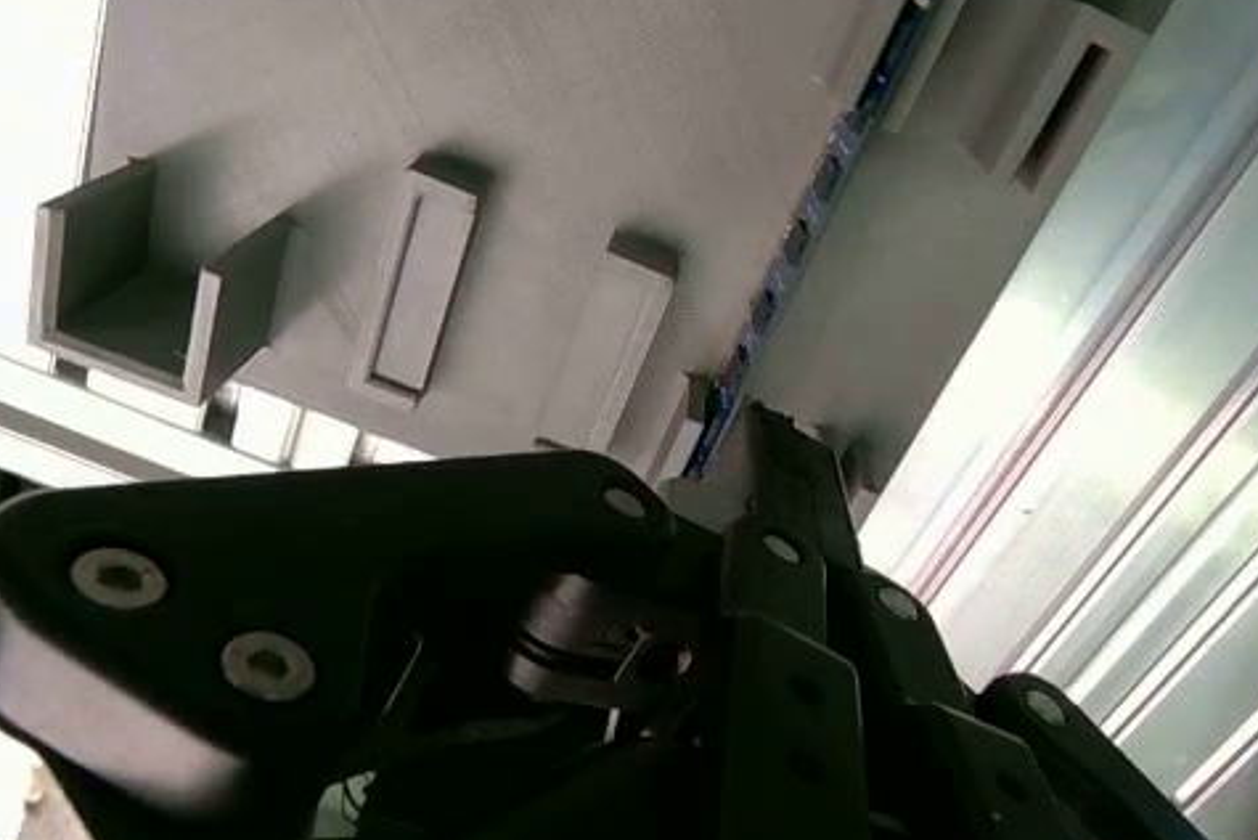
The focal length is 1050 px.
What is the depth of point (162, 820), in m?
0.071
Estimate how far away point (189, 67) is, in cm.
22.9
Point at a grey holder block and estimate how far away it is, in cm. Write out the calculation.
Location: (131, 316)
Opposite edges: (38, 235), (270, 318)
Apparent size = sqrt((270 - 38)^2 + (318 - 235)^2) = 246 px
True size: about 5.1 cm
Depth = focal length * true size / apparent size = 1050 * 5.1 / 246 = 21.8 cm
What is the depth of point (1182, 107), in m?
0.231
